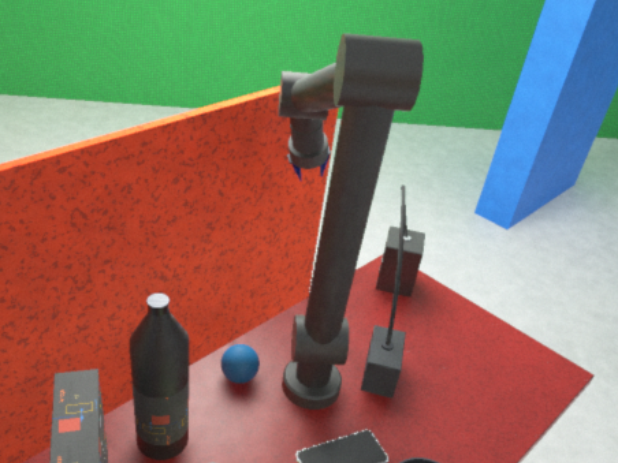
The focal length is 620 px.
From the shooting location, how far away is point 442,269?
2.876 metres

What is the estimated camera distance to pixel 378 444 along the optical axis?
1065 mm

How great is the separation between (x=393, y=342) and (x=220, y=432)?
36.6 centimetres

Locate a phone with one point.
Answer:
[341,458]

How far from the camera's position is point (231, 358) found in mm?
1111

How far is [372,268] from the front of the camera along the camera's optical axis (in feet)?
4.936

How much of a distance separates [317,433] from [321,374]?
0.103 m

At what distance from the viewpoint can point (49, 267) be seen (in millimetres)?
1113

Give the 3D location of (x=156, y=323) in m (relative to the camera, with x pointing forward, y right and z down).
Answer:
(0.855, -0.214, 0.129)

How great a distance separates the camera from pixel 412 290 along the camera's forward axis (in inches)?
55.70

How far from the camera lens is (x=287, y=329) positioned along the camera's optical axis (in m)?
1.288

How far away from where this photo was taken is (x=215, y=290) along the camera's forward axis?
4.983 feet

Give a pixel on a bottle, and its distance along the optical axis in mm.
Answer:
(160, 381), 885 mm

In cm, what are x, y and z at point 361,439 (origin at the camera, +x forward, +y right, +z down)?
(107.0, 9.2, 36.3)

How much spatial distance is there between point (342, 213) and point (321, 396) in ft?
1.306
